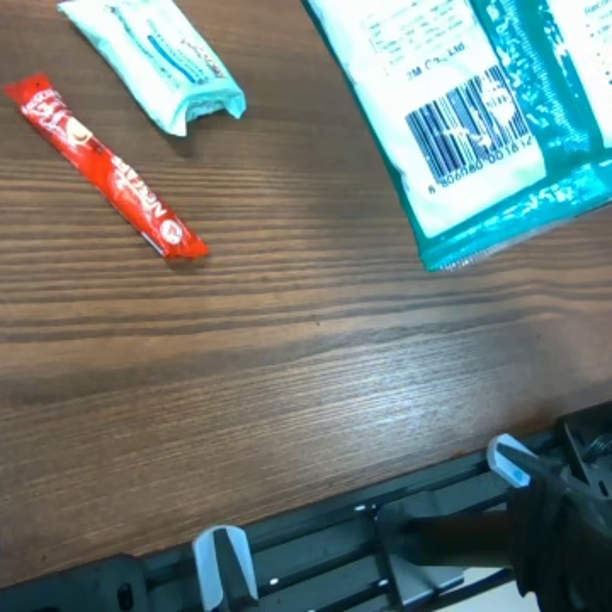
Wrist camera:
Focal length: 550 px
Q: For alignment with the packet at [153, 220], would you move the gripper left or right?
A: left
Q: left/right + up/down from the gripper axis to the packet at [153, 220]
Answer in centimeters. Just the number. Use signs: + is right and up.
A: (-6.3, -2.6)
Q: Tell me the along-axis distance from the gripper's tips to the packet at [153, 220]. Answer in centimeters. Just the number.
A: 24.7
